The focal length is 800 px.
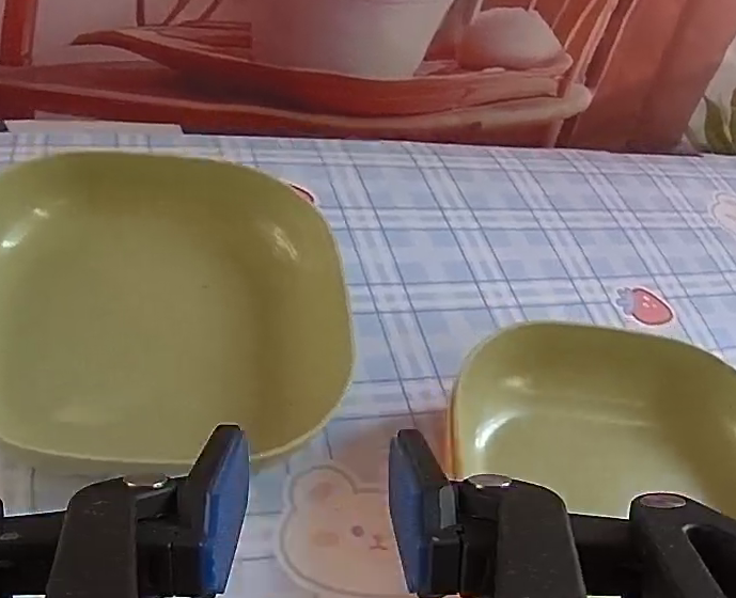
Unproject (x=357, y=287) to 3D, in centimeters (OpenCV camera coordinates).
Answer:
(-0.5, -0.5, 35.0)

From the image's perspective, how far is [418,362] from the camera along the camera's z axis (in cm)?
32.9

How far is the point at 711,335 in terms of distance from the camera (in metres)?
0.384

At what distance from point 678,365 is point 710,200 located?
0.693 feet

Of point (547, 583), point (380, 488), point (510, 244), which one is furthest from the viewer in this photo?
point (510, 244)

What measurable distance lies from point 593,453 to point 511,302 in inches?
3.63

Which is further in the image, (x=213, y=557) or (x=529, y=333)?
(x=529, y=333)

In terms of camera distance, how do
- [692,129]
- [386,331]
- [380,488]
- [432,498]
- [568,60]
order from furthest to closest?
[692,129]
[568,60]
[386,331]
[380,488]
[432,498]

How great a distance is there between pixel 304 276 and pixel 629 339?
132mm

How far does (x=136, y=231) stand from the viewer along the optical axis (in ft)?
1.066

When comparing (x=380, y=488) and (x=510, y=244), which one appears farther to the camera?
(x=510, y=244)

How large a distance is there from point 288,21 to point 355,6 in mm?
42

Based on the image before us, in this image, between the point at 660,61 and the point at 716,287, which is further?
the point at 660,61

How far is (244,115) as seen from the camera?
1.688 ft

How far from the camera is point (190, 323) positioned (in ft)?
1.014

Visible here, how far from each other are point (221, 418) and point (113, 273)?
0.255ft

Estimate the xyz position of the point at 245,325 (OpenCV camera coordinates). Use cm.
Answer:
(-4.9, 1.1, 31.5)

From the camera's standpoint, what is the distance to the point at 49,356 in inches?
11.04

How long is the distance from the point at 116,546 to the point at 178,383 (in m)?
0.213

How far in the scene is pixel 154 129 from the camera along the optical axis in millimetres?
413

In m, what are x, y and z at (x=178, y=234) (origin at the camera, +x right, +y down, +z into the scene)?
(-0.079, -0.027, 0.329)

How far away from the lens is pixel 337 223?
37.8 cm

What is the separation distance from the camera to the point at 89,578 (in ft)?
0.246
